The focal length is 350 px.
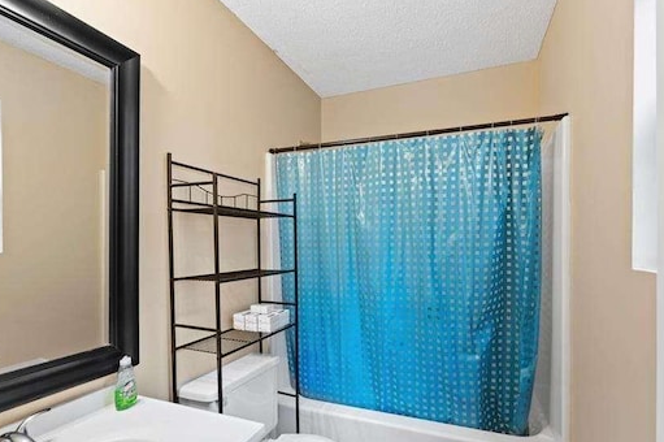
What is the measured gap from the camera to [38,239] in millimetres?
1003

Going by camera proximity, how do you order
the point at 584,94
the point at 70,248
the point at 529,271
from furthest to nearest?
the point at 529,271 > the point at 584,94 > the point at 70,248

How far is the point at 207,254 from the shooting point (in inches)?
62.7

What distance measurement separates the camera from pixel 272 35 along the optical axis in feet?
6.74

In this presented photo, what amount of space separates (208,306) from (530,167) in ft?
5.27

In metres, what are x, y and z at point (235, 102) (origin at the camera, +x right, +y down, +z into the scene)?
(-0.50, -0.61, 1.86)

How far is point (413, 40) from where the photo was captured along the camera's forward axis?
209cm

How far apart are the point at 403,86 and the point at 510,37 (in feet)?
2.51

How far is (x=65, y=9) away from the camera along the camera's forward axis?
110 centimetres

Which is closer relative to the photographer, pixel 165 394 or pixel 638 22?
pixel 638 22

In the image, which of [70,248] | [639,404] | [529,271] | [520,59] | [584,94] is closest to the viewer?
[639,404]

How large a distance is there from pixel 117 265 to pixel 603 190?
1620 mm

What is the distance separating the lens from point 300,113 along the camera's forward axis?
100 inches

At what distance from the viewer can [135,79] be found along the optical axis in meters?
1.27

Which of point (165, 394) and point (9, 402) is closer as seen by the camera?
point (9, 402)

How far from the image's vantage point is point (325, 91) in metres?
2.77

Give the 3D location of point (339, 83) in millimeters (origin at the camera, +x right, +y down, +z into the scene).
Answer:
(58, -996, 2634)

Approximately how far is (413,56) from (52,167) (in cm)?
200

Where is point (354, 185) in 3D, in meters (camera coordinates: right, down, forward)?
(0.12, -0.19, 1.92)

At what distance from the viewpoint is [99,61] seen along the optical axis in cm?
118

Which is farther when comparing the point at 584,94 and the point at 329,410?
the point at 329,410

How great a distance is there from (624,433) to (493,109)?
6.61 feet

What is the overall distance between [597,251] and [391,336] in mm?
988
